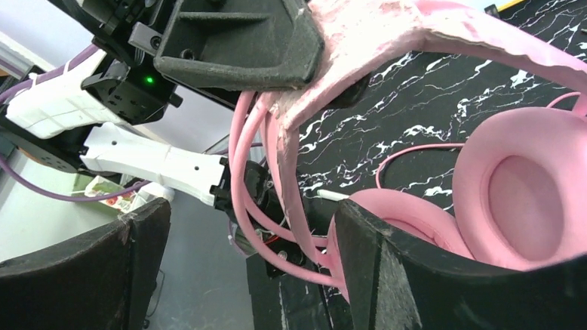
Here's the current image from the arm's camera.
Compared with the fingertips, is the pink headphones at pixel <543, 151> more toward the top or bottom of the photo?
The pink headphones at pixel <543, 151> is nearer the top of the photo than the fingertips.
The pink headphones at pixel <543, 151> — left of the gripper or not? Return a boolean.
false
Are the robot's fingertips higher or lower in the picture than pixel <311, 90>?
The robot's fingertips are lower in the picture.
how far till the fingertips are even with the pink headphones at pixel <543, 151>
2.6 cm from the fingertips.
